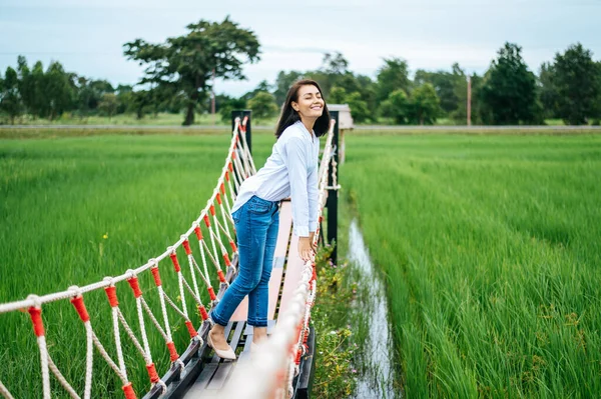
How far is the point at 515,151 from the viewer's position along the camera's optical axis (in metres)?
14.5

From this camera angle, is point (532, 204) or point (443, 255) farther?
point (532, 204)

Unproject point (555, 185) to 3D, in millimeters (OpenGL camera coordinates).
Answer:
(3196, 176, -7746)

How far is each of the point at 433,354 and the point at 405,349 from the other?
0.71 ft

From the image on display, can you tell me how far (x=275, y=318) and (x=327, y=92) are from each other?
1340 inches

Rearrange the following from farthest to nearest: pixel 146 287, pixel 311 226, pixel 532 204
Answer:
1. pixel 532 204
2. pixel 146 287
3. pixel 311 226

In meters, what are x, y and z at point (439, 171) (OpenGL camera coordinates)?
(2.42, 0.49, -10.77)

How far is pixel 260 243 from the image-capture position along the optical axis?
8.47 feet

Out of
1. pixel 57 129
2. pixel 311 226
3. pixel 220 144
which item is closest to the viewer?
pixel 311 226

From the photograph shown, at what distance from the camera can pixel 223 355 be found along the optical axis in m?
2.60

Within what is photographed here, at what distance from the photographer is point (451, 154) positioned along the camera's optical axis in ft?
48.0

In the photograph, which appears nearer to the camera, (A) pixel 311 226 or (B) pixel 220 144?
(A) pixel 311 226

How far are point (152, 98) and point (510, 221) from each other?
79.7 ft

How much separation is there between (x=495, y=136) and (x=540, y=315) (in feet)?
65.0

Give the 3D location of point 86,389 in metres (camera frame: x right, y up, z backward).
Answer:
(-0.58, -0.52, -1.68)

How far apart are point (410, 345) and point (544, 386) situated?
94cm

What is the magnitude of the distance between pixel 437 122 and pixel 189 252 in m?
32.0

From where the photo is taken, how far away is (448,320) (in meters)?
3.41

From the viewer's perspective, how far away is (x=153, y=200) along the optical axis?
6.89 m

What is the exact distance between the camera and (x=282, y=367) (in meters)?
1.40

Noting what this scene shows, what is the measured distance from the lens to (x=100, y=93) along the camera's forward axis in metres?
38.1

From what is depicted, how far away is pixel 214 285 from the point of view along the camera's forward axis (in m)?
4.38

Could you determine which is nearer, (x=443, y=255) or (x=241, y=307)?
(x=241, y=307)
